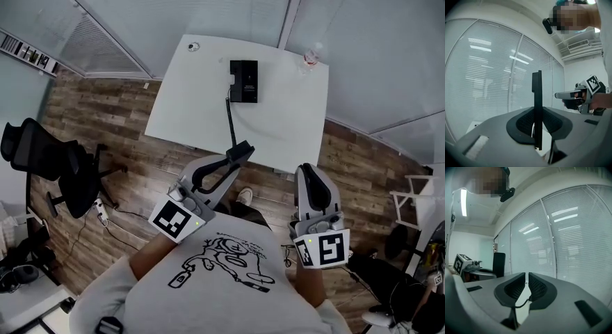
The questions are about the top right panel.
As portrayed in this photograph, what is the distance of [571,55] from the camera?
145.7 cm

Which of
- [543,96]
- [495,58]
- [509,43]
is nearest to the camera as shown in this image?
[495,58]

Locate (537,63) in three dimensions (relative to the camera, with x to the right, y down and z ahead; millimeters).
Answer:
(177, -425, 997)

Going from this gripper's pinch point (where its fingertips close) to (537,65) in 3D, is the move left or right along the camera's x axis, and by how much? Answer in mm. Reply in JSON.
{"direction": "right", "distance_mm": 150}

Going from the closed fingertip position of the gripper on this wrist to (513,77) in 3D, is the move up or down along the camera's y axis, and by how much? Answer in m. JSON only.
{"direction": "up", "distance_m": 0.141}

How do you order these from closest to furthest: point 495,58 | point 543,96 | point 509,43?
1. point 495,58
2. point 509,43
3. point 543,96

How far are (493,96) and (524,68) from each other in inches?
24.72

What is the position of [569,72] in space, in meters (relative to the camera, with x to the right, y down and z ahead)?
(1.850, -0.526, 1.750)

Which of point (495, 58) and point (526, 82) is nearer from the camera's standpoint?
point (495, 58)

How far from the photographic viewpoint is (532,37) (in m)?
0.949

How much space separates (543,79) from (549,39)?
68.43 inches

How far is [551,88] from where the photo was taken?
1.184m

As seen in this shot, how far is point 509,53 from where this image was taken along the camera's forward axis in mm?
697

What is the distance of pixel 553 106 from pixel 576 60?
2.382 metres

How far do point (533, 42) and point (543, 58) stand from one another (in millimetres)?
479

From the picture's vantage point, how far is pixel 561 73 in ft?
5.445

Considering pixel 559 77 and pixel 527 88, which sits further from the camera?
pixel 559 77

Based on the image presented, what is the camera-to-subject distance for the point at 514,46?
73.2 cm

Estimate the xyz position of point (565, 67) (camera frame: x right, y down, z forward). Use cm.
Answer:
(180.4, -82.5, 191.9)

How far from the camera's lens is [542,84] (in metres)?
1.041

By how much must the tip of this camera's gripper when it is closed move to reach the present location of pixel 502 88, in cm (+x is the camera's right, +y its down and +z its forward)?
(-37.6, 1.0, 52.5)

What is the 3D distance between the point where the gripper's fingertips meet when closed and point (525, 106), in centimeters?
75.8

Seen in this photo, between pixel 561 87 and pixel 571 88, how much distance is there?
513 mm

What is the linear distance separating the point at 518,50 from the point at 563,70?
2131 mm

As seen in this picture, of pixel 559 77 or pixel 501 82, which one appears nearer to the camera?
pixel 501 82

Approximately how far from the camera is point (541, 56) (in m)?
1.105

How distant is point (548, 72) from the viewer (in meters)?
1.186
